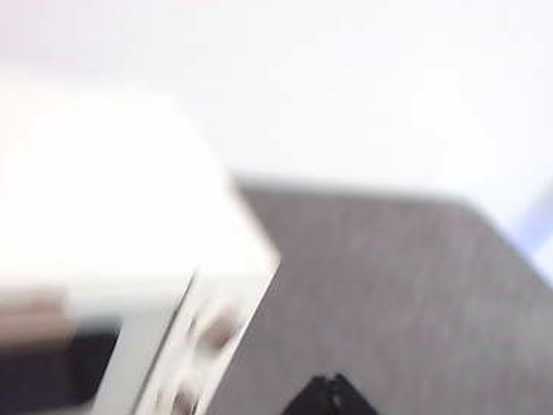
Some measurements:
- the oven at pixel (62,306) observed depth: 0.390 m
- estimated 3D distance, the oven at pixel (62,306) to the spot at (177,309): 0.077 m
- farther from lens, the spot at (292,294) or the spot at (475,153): the spot at (475,153)
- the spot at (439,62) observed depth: 0.980 m
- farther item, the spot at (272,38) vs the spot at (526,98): the spot at (526,98)
